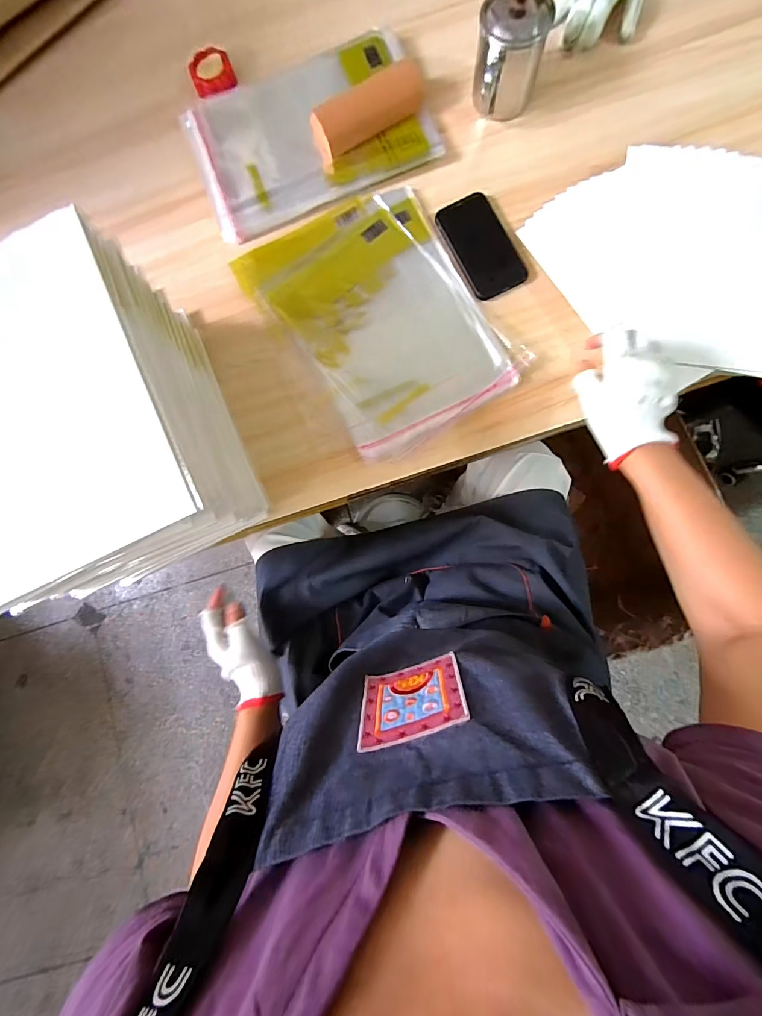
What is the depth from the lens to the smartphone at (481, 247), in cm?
52.7
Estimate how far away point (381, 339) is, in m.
0.528
